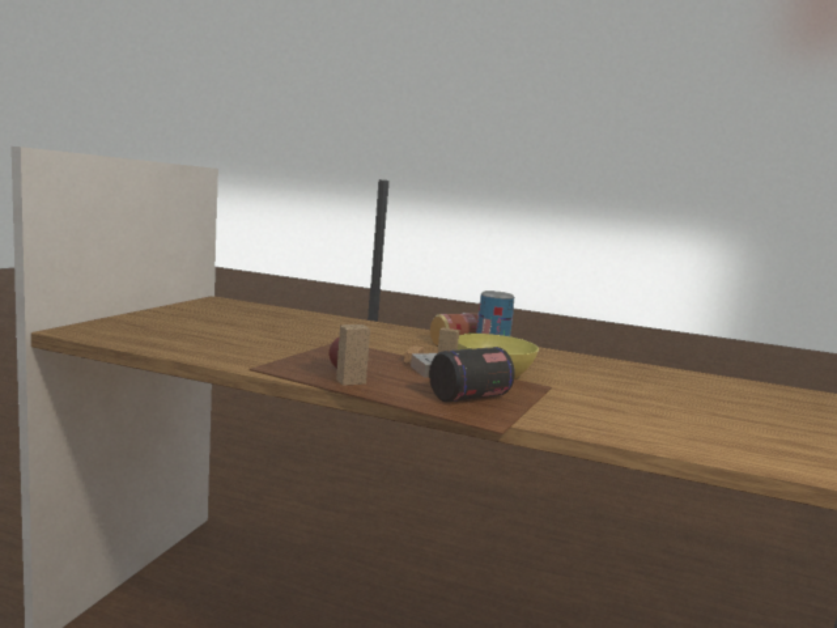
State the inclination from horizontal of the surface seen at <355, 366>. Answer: about 90 deg
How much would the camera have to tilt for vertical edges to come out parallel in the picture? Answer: about 11 deg
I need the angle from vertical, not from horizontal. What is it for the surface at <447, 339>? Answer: about 1 deg
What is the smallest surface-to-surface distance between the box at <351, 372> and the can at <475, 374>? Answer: about 96 millimeters
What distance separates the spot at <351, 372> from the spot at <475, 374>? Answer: about 189 millimeters
